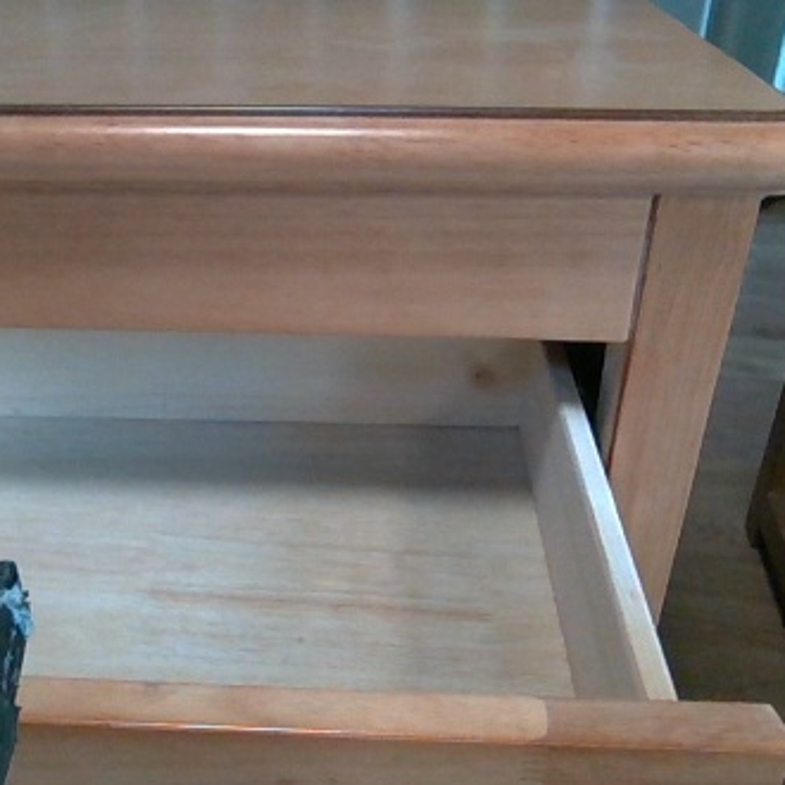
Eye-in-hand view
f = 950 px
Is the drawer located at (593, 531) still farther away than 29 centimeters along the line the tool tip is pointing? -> No.
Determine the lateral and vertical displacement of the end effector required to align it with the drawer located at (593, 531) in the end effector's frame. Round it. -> The gripper should go 0.09 meters to the right and 0.14 meters down.
